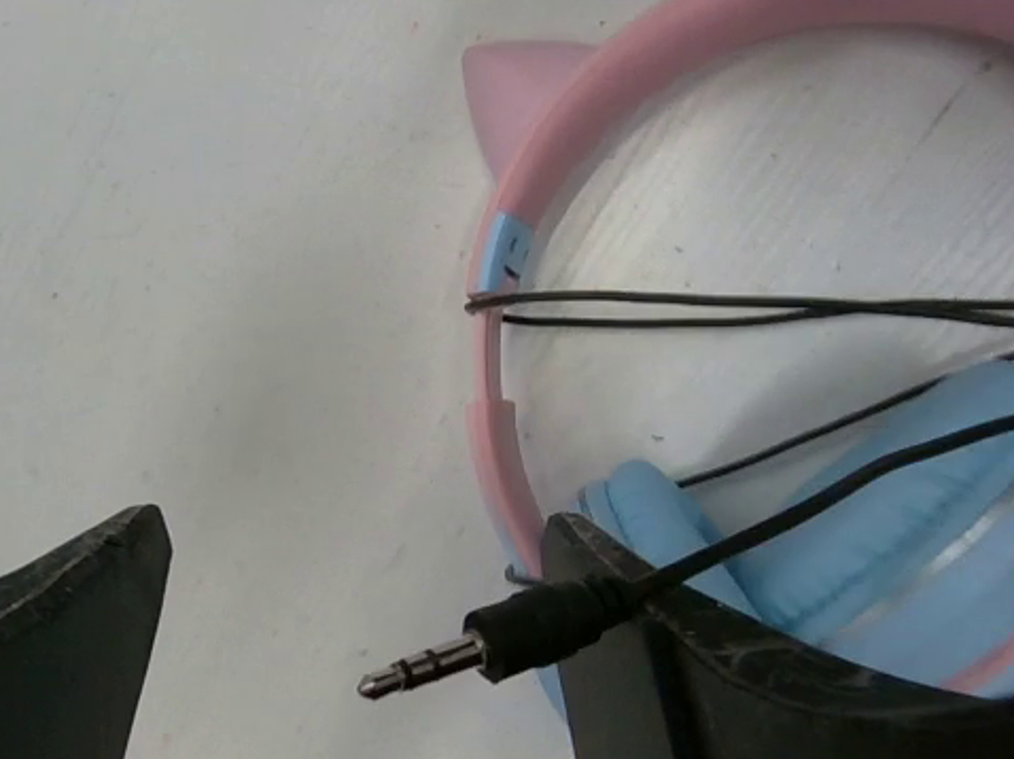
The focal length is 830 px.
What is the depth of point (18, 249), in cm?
31.3
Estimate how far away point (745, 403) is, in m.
0.235
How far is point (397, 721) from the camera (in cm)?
28.6
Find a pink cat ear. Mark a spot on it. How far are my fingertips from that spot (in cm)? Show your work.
Where the fingertips would meet: at (356, 526), depth ≈ 14.9 cm
Pink cat ear: at (512, 79), depth ≈ 24.5 cm
Forward = object depth - fingertip depth = 24.5 - 14.9 = 9.6 cm
Right of the fingertips ≈ 4.3 cm
Down from the fingertips ≈ -12.2 cm
Total distance = sqrt(forward^2 + right^2 + down^2) = sqrt(9.6^2 + 4.3^2 + (-12.2)^2) = 16.1 cm
